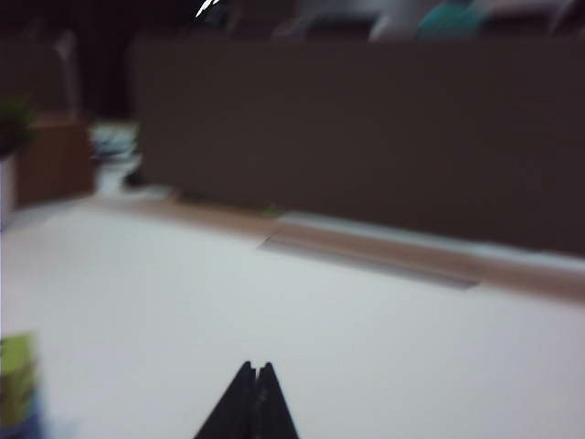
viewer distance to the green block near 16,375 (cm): 32
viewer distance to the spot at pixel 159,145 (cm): 98
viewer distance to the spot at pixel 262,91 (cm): 81
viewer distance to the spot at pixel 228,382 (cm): 45
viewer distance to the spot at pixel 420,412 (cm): 42
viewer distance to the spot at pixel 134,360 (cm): 48
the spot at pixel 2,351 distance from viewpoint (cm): 33
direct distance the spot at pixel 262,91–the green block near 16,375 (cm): 63
